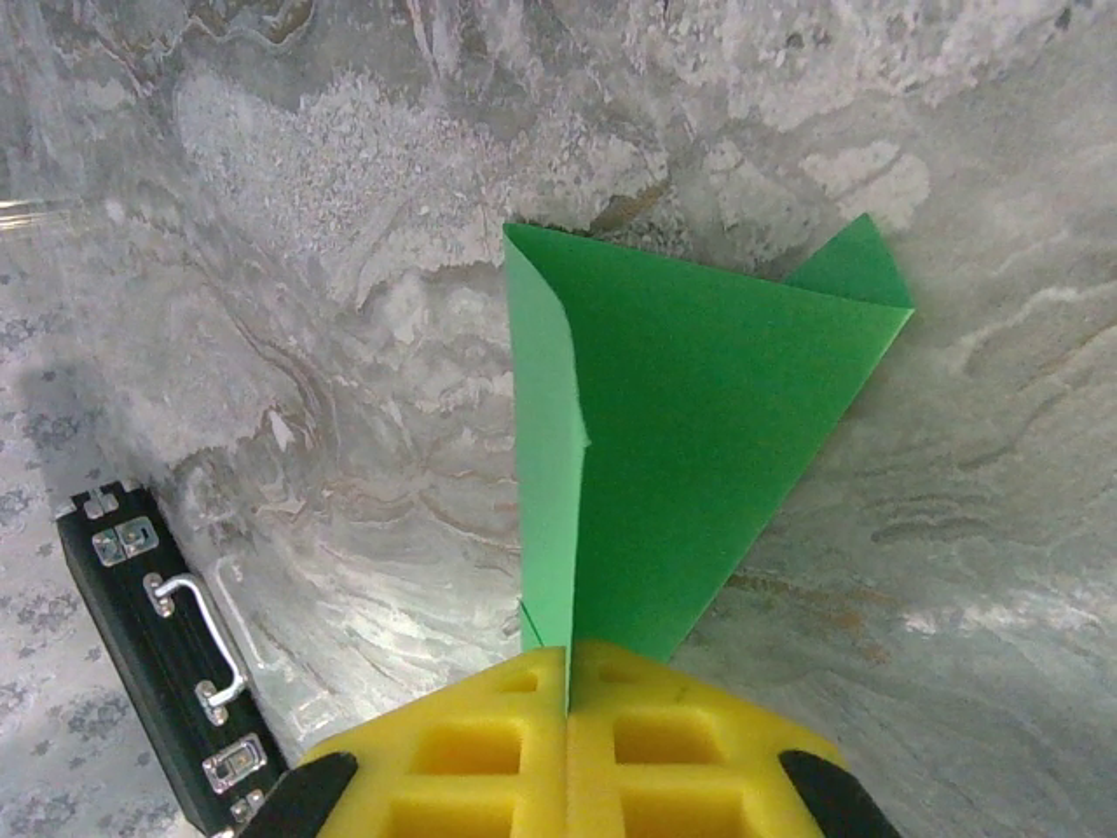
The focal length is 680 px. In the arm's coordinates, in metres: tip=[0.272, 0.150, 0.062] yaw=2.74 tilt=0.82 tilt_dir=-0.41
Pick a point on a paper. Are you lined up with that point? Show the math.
Paper: at (685, 388)
Spot straight below the gripper: (683, 593)
Error right in the image ~ 0.001 m
Error up in the image ~ 0.037 m
Image right, in the arm's axes = (cos(yaw), sin(yaw)) = (cos(2.74), sin(2.74)) = (-0.920, 0.391)
Image up, in the arm's axes = (-sin(yaw), cos(yaw)) = (-0.391, -0.920)
Move = error right * image right + error up * image up = 0.001 * (-0.920, 0.391) + 0.037 * (-0.391, -0.920) = (-0.015, -0.034) m
Target = tip + move = (0.272, 0.150) + (-0.015, -0.034) = (0.257, 0.116) m
Distance to move = sqrt((-0.015)**2 + (-0.034)**2) = 0.037 m
Lined up (within 0.02 m)? 0.037 >= 0.02, so no
